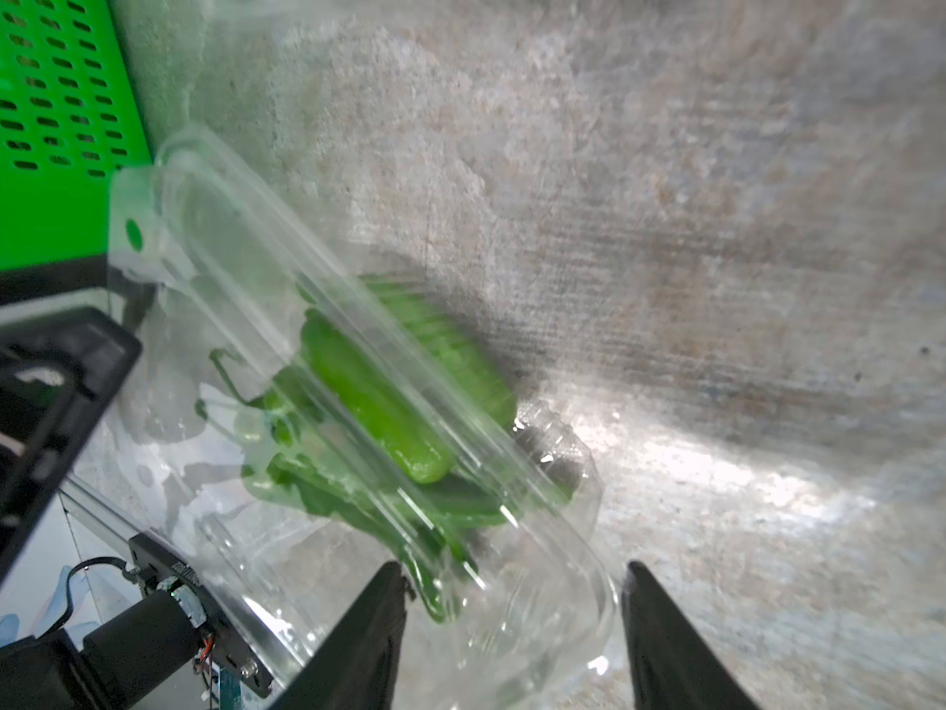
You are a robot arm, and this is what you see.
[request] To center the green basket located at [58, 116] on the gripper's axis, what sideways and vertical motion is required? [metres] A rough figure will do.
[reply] 0.21 metres left / 0.10 metres up
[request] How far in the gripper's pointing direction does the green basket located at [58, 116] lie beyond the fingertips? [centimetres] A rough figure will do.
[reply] ~14 centimetres
